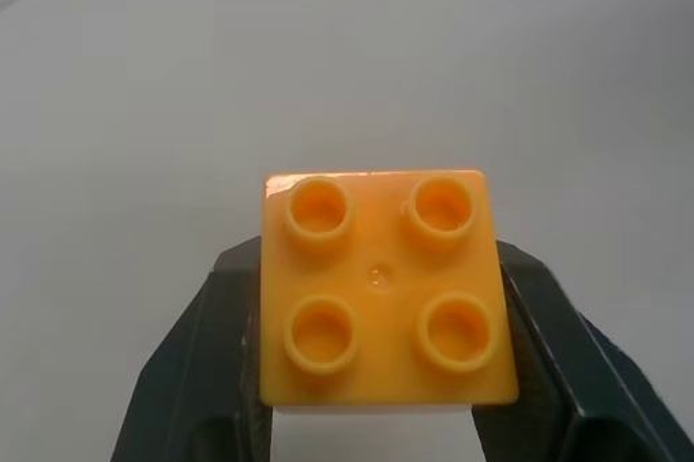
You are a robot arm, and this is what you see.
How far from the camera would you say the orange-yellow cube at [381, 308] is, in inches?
2.9 in or so.

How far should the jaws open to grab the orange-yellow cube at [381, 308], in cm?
Just about 3.3 cm.

